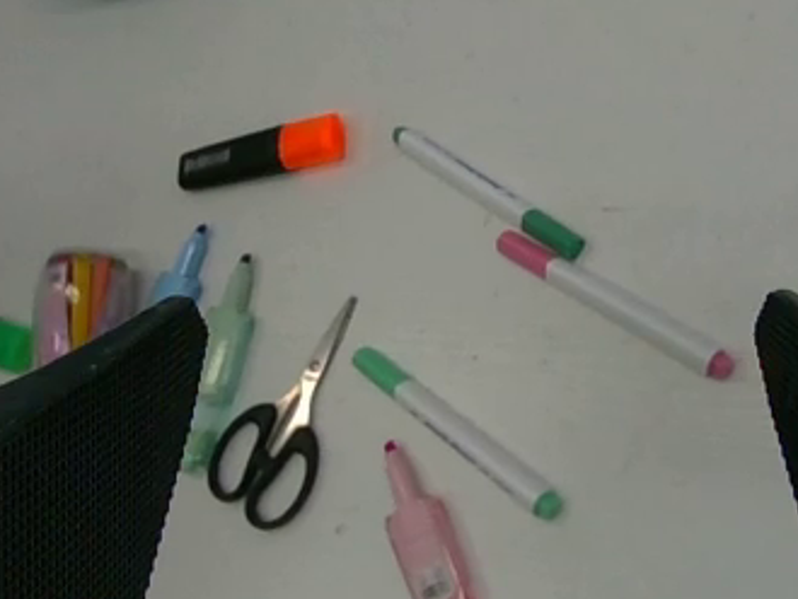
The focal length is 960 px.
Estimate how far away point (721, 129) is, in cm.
43.8
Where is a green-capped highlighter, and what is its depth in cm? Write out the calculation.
Location: (230, 324)
Opposite edges: (205, 470), (240, 260)
Apparent span = sqrt((240 - 205)**2 + (470 - 260)**2) = 213 px
Physical span ~ 10.8 cm
Depth = focal length * physical span / apparent span = 960 * 10.8 / 213 = 48.7 cm
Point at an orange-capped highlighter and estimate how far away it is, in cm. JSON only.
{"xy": [310, 143], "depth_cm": 50.7}
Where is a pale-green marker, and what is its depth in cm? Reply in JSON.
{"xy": [509, 474], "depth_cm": 41.1}
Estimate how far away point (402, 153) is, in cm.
50.0
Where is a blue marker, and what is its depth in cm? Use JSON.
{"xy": [192, 257], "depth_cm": 52.2}
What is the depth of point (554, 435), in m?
0.415
